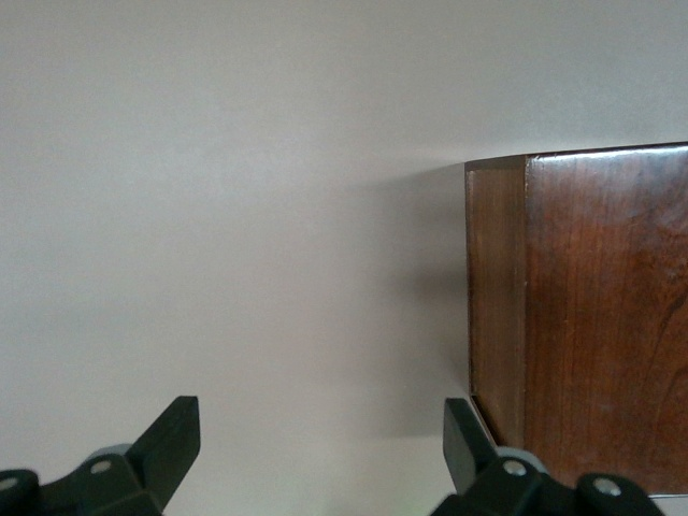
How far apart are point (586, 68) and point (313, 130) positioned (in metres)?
0.362

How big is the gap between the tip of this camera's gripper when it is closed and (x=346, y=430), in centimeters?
52.2

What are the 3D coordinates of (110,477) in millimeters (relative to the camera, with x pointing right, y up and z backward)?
(-58, -53, -101)

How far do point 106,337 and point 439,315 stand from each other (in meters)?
0.500

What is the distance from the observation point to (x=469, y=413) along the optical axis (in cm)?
14.0

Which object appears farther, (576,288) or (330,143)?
(330,143)

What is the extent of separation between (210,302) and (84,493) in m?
0.534

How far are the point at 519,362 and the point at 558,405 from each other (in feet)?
0.177

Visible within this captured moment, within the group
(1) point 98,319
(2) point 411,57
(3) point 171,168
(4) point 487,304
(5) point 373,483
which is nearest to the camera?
(4) point 487,304

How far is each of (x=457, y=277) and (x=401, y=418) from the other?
235 millimetres

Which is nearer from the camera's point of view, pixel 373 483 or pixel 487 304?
pixel 487 304

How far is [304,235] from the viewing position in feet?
1.931

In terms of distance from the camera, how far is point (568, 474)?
1.349ft

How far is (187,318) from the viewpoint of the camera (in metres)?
0.619

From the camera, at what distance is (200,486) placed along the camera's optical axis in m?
0.675

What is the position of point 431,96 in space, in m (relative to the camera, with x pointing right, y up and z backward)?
(0.111, 0.219, -0.545)

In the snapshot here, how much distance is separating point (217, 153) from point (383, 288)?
11.72 inches

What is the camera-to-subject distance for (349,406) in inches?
25.12

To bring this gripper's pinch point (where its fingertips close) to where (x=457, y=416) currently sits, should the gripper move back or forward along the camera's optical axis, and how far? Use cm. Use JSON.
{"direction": "back", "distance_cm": 2.9}

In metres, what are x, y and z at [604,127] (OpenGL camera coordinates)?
(0.340, 0.179, -0.545)

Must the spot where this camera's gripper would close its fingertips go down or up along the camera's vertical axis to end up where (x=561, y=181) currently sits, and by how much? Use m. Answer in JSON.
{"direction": "up", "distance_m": 0.132}

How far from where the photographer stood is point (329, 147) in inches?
22.18

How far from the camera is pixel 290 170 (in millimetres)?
571

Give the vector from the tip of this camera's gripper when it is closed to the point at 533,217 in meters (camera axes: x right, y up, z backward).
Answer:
(0.173, 0.101, -0.198)

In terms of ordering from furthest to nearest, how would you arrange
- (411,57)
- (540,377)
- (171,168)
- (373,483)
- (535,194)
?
(373,483) > (171,168) > (411,57) > (540,377) > (535,194)

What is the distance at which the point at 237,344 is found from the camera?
0.624 meters

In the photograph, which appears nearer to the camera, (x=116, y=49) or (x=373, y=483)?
(x=116, y=49)
